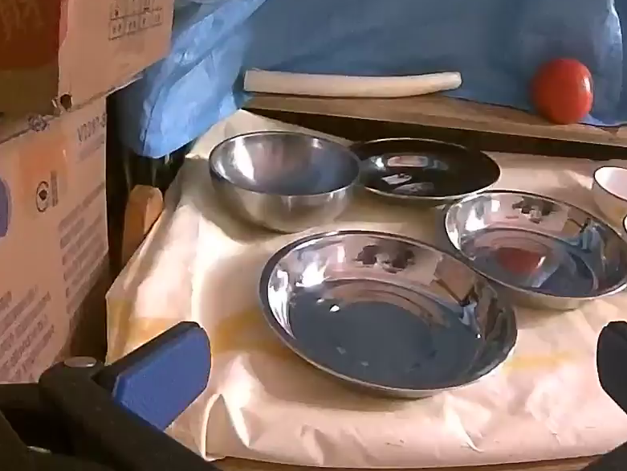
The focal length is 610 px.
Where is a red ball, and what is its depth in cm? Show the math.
Position in the image: (563, 83)
Edges: (558, 59), (564, 124)
Apparent span = sqrt((564 - 558)^2 + (124 - 59)^2) = 65 px
True span: about 7.6 cm
Distance = focal length * true span / apparent span = 610 * 7.6 / 65 = 71.3 cm
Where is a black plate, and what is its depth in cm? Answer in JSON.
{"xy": [403, 167], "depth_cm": 65.6}
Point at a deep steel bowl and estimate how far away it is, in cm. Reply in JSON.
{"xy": [546, 251], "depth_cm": 55.8}
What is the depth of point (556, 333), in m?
0.47
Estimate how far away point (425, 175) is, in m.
0.65
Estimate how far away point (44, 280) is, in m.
0.29
